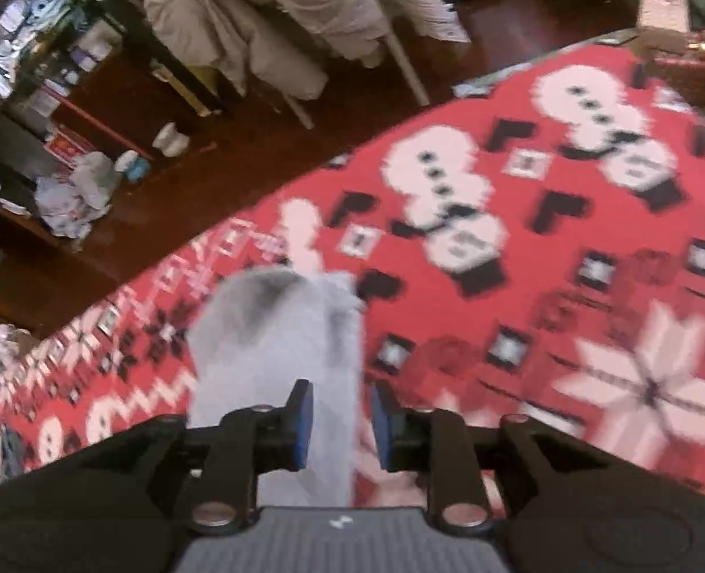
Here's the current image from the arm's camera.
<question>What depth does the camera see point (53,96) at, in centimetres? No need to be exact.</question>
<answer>129</answer>
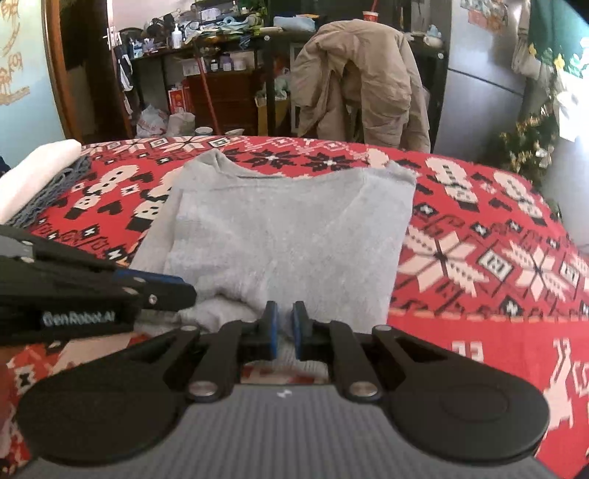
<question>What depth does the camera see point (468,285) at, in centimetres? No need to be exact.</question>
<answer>19</answer>
